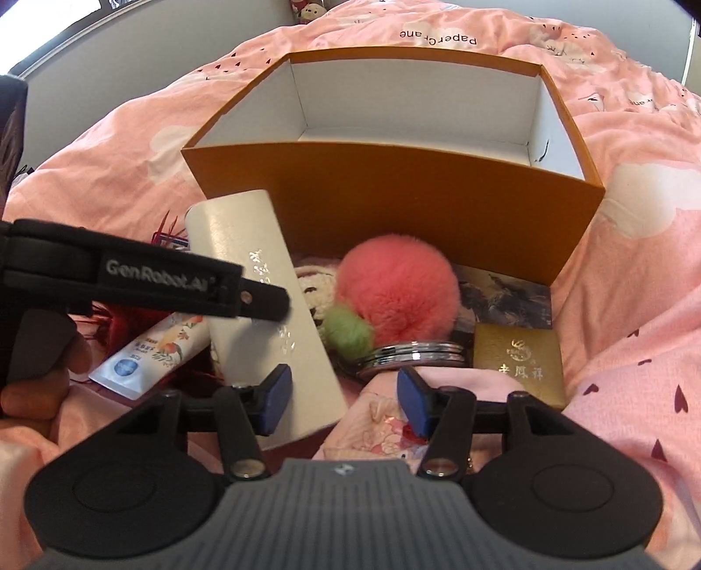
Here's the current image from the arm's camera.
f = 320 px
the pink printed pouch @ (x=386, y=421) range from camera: 15.1 centimeters
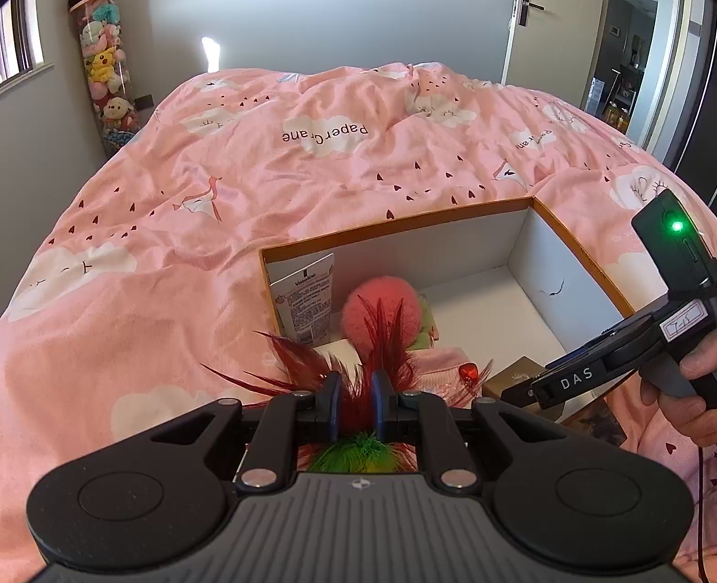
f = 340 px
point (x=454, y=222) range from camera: 32.4 centimeters
